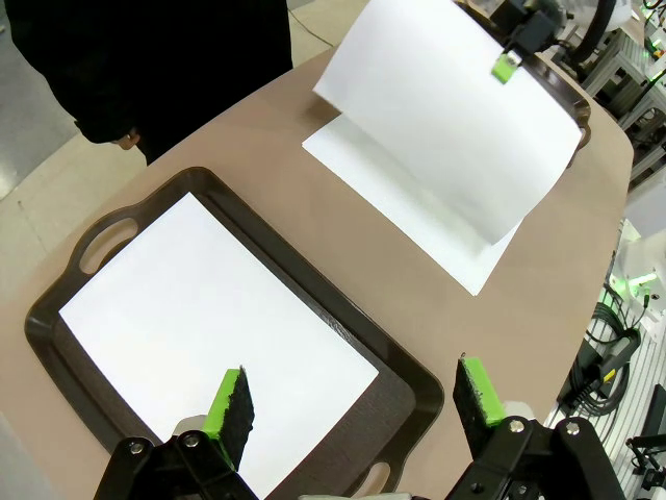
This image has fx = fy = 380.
<question>Estimate how far from the lens the surface at x=186, y=184 is.</question>
<answer>0.406 m.</answer>
<question>What's the range from the camera to the surface at x=611, y=413?</question>
<answer>0.579 m or so.</answer>
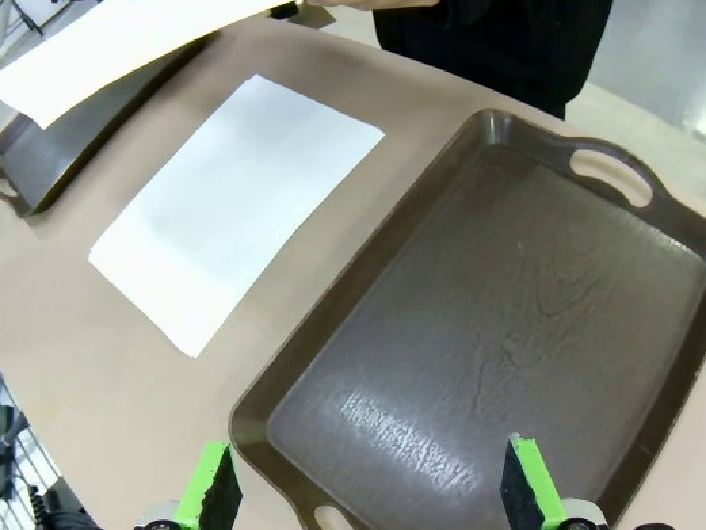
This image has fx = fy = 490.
<question>Estimate how far from the lens the dark brown rectangular tray located at x=527, y=302 is.</question>
<answer>0.378 m.</answer>
<question>What's the range from the camera to the surface at x=703, y=247?</question>
<answer>0.357 m or so.</answer>
